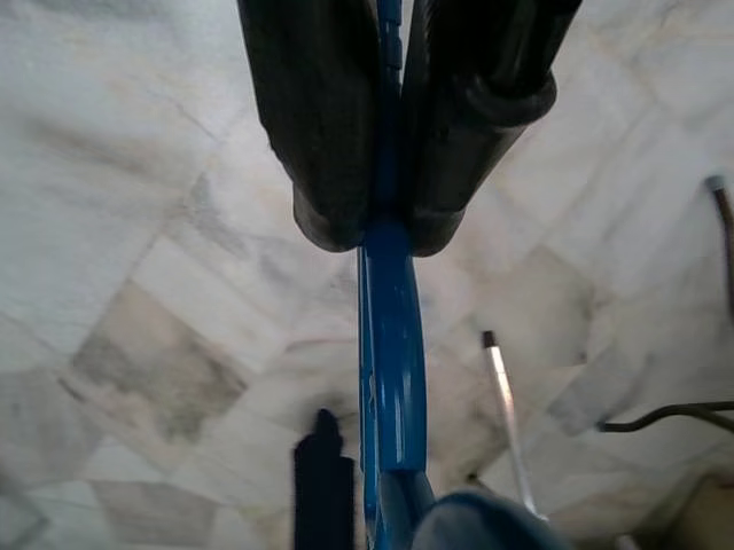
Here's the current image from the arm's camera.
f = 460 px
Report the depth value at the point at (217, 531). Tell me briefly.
The range from the camera to the point at (217, 531) is 113.2 cm.
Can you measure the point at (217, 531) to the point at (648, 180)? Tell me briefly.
The distance from the point at (217, 531) to the point at (648, 180) is 123.3 cm.
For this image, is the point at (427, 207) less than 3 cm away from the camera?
no
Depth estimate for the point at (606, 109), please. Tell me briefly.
In camera coordinates, the point at (606, 109) has a depth of 69.3 cm.
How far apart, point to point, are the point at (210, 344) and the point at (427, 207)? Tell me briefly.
Between the point at (210, 344) and the point at (427, 207), the distance is 83.6 cm.
